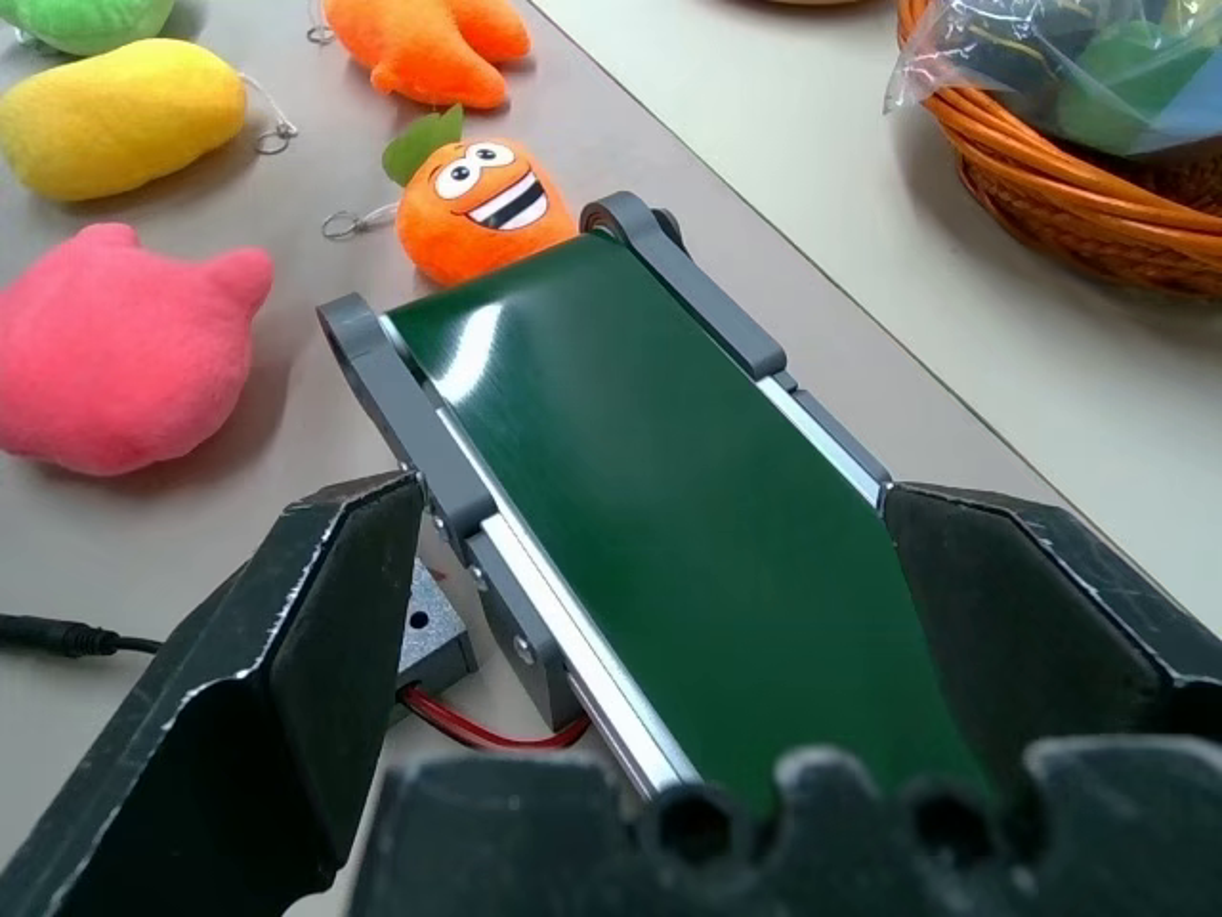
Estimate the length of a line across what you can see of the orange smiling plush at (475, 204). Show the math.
Physical size ≈ 6.6 cm
Edges: (399, 236), (547, 175)
Apparent size = √((547 - 399)² + (236 - 175)²) = 160 px
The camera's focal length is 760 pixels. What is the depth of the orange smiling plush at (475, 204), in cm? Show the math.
Depth = focal length × physical size / apparent size = 760 × 6.6 / 160 = 31.4 cm
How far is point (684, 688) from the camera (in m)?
0.165
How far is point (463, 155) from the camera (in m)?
0.307
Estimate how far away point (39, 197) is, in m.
0.344
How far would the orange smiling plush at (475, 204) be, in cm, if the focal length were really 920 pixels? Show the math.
Depth = focal length × physical size / apparent size = 920 × 6.6 / 160 = 38.0 cm
